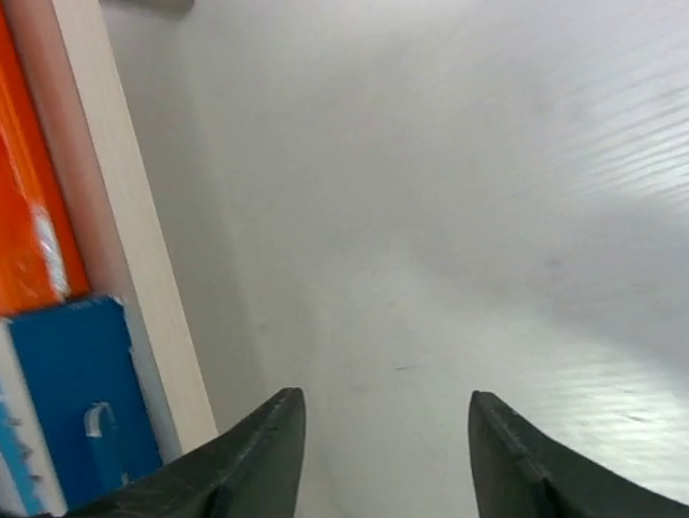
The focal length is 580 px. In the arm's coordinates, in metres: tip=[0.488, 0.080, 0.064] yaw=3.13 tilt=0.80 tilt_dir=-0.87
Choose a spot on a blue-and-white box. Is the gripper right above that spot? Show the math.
Blue-and-white box: at (35, 426)
Going straight down, the gripper lands at: (467, 338)
Offset right in the picture ≈ -0.084 m
Offset up in the picture ≈ -0.014 m
Picture right, in the arm's axes = (cos(yaw), sin(yaw)) = (cos(3.13), sin(3.13)) = (-1.000, 0.012)
Picture up, in the arm's axes = (-sin(yaw), cos(yaw)) = (-0.012, -1.000)
Move = offset right × picture right + offset up × picture up = -0.084 × (-1.000, 0.012) + (-0.014) × (-0.012, -1.000) = (0.084, 0.013) m
New position = tip + move = (0.488, 0.080) + (0.084, 0.013) = (0.572, 0.093) m
Distance to move = √(0.084² + 0.013²) = 0.085 m
Lined up (within 0.02 m)? 0.085 ≥ 0.02, so no
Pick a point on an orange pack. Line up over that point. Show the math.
Orange pack: at (0, 256)
Going straight down, the gripper lands at: (467, 338)
Offset right in the picture ≈ -0.107 m
Offset up in the picture ≈ 0.030 m
Picture right, in the arm's axes = (cos(yaw), sin(yaw)) = (cos(3.13), sin(3.13)) = (-1.000, 0.012)
Picture up, in the arm's axes = (-sin(yaw), cos(yaw)) = (-0.012, -1.000)
Move = offset right × picture right + offset up × picture up = -0.107 × (-1.000, 0.012) + 0.030 × (-0.012, -1.000) = (0.107, -0.031) m
New position = tip + move = (0.488, 0.080) + (0.107, -0.031) = (0.595, 0.049) m
Distance to move = √(0.107² + (-0.031)²) = 0.111 m
Lined up already (within 0.02 m)? 0.111 ≥ 0.02, so no
